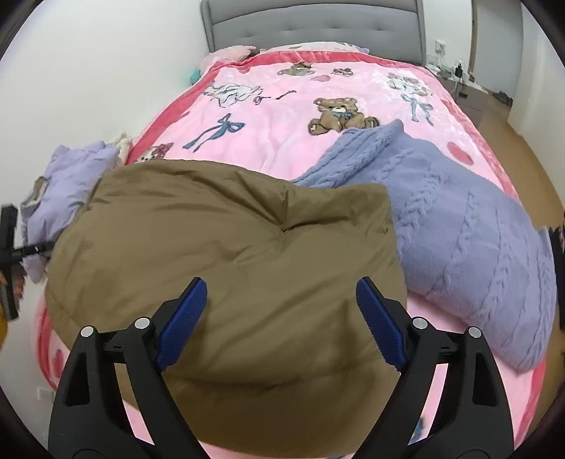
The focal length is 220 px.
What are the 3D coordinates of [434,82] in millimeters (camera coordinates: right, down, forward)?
(744, -688, 673)

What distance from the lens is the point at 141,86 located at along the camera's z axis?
79.2 centimetres

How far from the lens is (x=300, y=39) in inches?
40.20

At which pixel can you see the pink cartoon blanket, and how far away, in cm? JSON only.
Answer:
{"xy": [290, 127], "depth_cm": 51.2}

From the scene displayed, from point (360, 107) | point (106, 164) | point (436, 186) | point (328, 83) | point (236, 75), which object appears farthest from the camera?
point (236, 75)

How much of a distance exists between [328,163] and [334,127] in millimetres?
181

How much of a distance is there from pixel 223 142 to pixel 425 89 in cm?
83.0

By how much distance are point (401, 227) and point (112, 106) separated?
117.2cm

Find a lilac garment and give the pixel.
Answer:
(67, 184)

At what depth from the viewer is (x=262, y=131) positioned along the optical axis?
0.525 metres

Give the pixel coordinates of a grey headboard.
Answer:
[314, 28]

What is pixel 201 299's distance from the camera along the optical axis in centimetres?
10.2

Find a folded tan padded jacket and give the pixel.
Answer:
(226, 254)

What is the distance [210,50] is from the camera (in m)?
1.204

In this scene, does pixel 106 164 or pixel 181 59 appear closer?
pixel 106 164

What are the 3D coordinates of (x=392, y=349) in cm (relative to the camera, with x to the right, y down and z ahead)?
(4.2, 4.7, 6.4)

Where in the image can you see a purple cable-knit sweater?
(459, 226)

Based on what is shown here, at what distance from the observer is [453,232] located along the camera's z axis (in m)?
0.215

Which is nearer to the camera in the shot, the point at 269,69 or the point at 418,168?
the point at 418,168

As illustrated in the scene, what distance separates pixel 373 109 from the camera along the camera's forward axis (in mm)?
522

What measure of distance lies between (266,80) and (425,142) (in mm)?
737

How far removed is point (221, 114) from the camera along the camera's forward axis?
2.106ft
